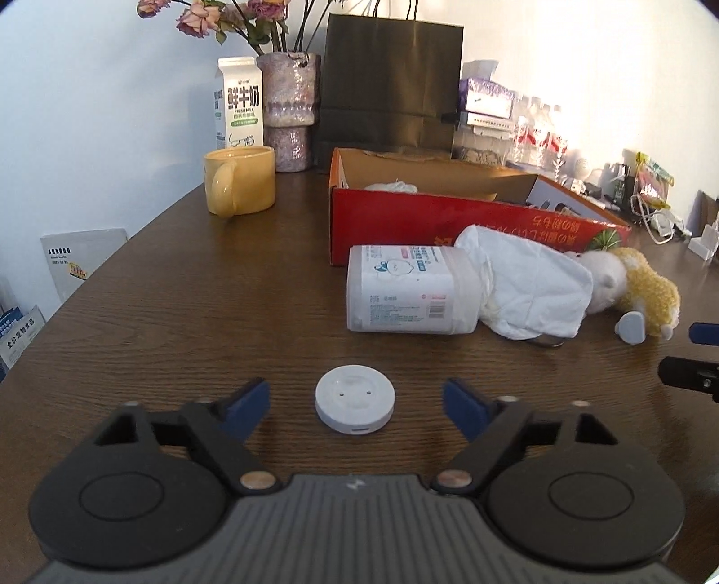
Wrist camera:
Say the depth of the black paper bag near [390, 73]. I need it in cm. 51.2
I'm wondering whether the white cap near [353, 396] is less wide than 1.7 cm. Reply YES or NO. NO
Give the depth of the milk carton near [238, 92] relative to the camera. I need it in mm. 465
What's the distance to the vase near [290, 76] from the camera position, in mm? 495
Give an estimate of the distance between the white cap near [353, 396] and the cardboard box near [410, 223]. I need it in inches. 6.3
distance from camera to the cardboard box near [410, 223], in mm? 268
